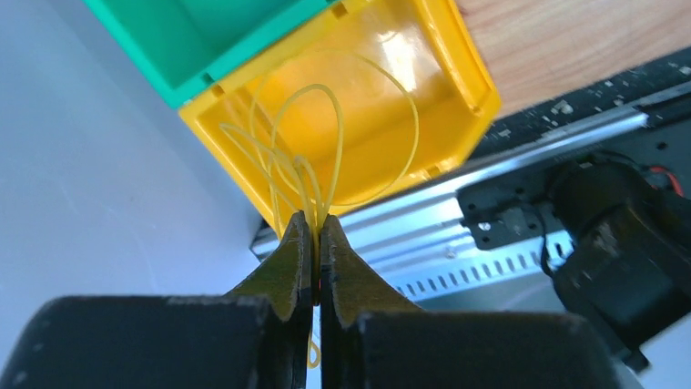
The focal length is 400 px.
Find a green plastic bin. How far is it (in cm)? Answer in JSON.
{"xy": [193, 8], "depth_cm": 29.5}
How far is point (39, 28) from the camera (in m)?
0.28
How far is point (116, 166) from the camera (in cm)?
30.2
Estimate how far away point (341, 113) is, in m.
0.32
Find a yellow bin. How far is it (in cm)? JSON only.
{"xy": [391, 25], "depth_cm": 28.0}
